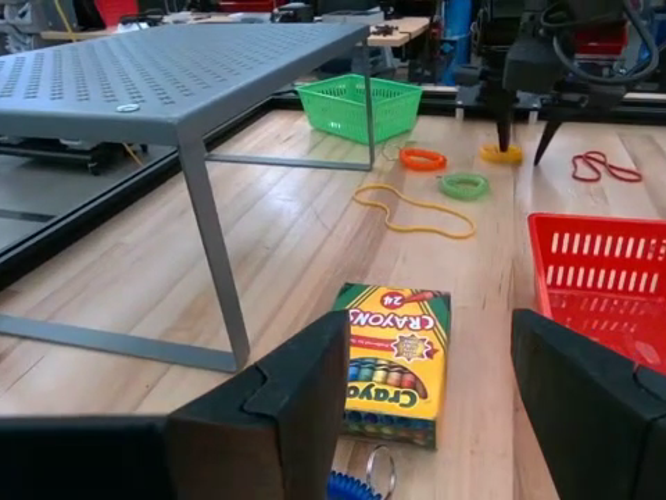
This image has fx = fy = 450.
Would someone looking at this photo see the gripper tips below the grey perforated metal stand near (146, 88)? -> yes
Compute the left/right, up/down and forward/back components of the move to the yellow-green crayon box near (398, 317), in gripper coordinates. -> 7 millimeters left, 73 millimeters down, 146 millimeters forward
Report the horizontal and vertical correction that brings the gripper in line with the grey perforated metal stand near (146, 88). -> 141 millimeters left, 57 millimeters up
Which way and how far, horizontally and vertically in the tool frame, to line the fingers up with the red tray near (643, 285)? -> 166 millimeters right, 73 millimeters down
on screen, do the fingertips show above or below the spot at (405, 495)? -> above
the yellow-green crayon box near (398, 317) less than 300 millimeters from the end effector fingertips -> yes
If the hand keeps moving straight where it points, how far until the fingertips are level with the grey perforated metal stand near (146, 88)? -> 155 millimeters
